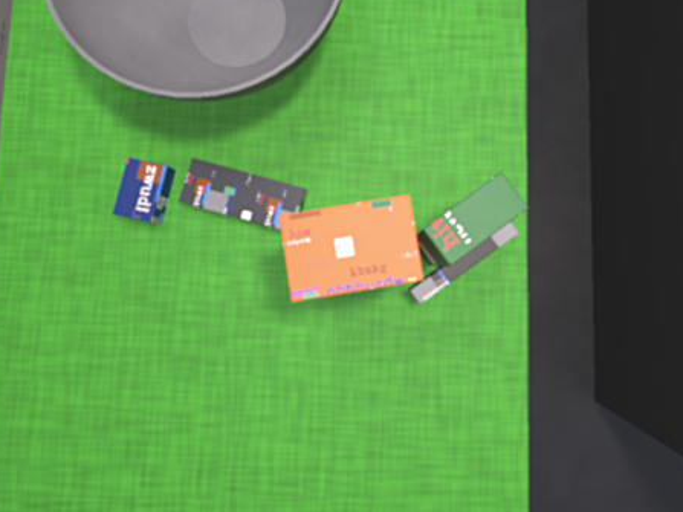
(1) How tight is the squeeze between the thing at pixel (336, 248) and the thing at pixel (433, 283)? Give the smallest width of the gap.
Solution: 1.1 centimeters
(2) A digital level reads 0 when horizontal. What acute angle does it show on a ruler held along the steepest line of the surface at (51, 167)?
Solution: 0 deg
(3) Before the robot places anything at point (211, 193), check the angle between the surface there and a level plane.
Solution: 0 deg
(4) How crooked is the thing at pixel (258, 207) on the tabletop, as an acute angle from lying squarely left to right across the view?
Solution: 16 deg
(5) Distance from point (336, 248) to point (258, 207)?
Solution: 16.6 centimeters
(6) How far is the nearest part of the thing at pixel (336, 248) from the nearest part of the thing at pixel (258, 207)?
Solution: 1.7 centimeters
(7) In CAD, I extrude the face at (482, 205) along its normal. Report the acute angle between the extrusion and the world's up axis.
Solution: 0 deg
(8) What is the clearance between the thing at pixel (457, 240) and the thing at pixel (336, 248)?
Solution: 0.8 centimeters
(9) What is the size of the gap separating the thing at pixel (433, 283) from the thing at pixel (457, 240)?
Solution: 0.6 centimeters
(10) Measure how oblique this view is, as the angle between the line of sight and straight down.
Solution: 5 deg
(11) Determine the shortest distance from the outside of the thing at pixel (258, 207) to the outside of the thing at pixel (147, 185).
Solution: 1.6 centimeters
